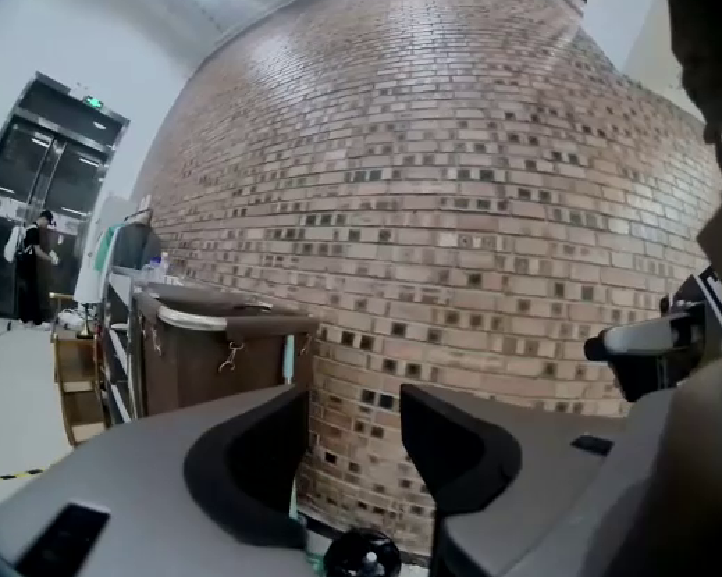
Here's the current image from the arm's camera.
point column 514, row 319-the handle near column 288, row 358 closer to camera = The handle near column 288, row 358
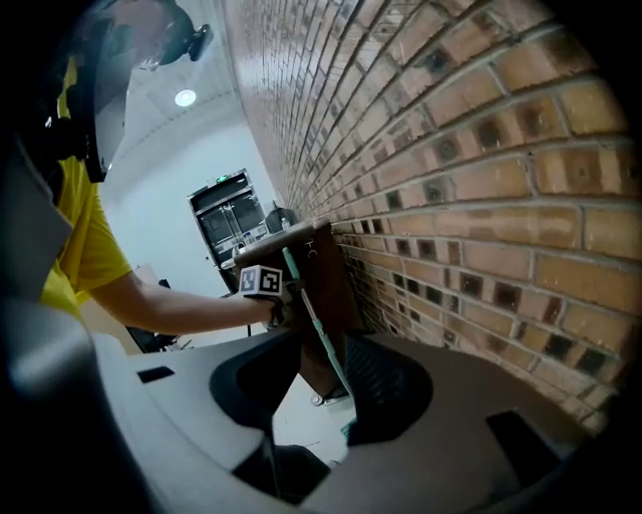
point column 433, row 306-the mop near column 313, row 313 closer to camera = Point column 433, row 306
